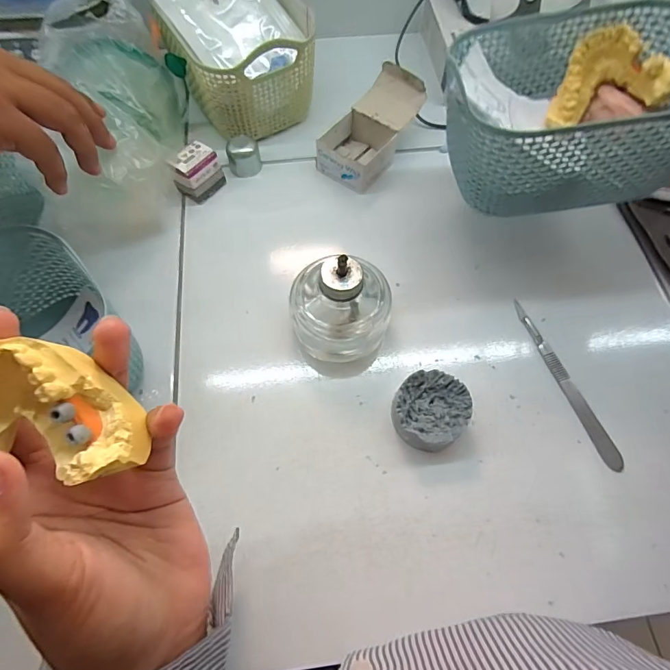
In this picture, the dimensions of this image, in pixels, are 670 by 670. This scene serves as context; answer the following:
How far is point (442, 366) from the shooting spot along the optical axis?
0.321 m

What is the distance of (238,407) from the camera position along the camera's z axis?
30.5 centimetres

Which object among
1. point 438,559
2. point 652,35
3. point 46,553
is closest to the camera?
point 46,553

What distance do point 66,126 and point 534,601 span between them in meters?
0.410

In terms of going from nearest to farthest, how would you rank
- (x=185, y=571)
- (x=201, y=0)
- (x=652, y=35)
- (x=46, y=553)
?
(x=46, y=553) → (x=185, y=571) → (x=652, y=35) → (x=201, y=0)

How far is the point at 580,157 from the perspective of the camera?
0.867 feet

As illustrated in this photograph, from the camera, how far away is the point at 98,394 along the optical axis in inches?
6.10

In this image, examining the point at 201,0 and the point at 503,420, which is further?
the point at 201,0

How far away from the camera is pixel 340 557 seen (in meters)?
0.265

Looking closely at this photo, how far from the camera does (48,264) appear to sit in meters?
0.304

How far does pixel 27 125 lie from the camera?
0.233m

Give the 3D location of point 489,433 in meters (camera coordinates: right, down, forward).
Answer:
(0.111, 0.071, 0.300)

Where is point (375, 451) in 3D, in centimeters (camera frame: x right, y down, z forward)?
(2.9, 8.2, 29.4)

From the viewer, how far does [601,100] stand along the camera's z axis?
0.291m

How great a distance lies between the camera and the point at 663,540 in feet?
0.902

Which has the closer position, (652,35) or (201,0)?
(652,35)

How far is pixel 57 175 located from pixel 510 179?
29.0 centimetres

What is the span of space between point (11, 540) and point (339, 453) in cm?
20.0

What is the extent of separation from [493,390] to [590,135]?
6.93 inches

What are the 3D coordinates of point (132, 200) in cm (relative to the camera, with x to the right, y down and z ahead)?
(-15.8, -10.5, 32.7)

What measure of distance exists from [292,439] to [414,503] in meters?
0.093

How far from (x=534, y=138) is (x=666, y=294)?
21.0 centimetres

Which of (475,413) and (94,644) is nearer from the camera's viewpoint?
(94,644)
